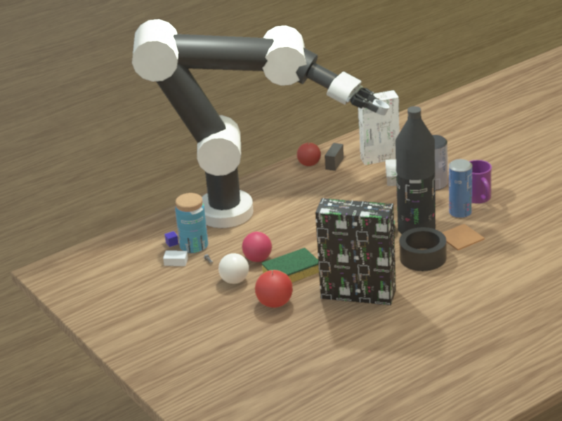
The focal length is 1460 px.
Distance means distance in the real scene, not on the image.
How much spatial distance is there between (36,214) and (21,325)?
627 mm

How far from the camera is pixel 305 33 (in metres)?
5.89

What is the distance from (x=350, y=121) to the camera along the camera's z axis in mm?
5242

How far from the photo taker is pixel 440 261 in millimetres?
3222

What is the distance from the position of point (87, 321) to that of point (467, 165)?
93.0cm

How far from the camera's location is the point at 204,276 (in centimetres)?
325.9

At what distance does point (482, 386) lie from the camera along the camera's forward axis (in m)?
2.87

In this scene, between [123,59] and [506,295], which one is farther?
[123,59]

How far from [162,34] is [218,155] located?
312 mm

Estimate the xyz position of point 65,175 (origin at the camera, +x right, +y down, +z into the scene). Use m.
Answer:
(-0.746, -0.120, 5.042)

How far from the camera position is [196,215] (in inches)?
129.31

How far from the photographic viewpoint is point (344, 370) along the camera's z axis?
2941 mm

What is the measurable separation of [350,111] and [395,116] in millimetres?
1734

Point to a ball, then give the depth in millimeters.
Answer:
(233, 268), 3184 millimeters

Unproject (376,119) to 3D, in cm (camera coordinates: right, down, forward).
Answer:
(23.3, -22.3, 356.8)

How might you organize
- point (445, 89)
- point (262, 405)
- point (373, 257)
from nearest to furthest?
point (262, 405), point (373, 257), point (445, 89)

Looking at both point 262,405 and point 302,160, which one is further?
point 302,160

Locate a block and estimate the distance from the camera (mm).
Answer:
[334,156], 3592 mm

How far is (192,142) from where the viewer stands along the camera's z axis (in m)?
5.19
